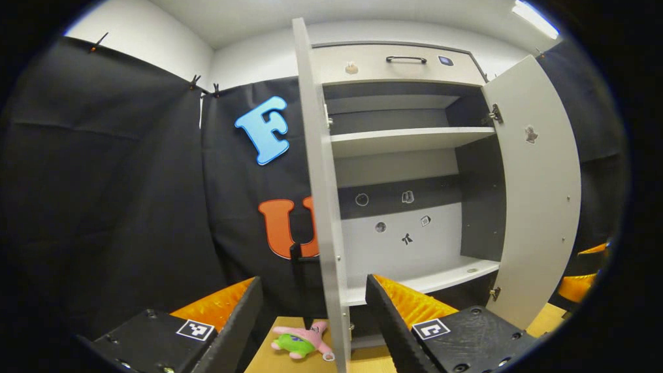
the black handle at (294, 264) vs the dark handle at (405, 59), which is further away
Tell me briefly.
The black handle, I'd say.

Tell me if the surface at (419, 302) is beyond 6.9 centimetres from the camera. Yes or no?
yes

What's the depth of the surface at (494, 211) in this frame? [cm] Tell me briefly.
Maybe 46.6 centimetres.

From where this photo was taken, how far away is the surface at (188, 263)? [cm] Tell me briefly.
62.8 centimetres, roughly.

How far are the black handle at (294, 264) and the dark handle at (405, 59) from each other? [cm] Tell me briefly.
Straight line: 85.6 centimetres.

Depth comparison between the surface at (162, 289) and the surface at (352, 56): which is farther? Tell me briefly.
I think the surface at (162, 289).

Say the depth of the surface at (477, 85). [cm] Tell me briefly.
Estimated at 39.4 centimetres.

Range to the surface at (482, 119)? [cm] Tell me briefly.
The camera is 44.6 centimetres from the surface at (482, 119).

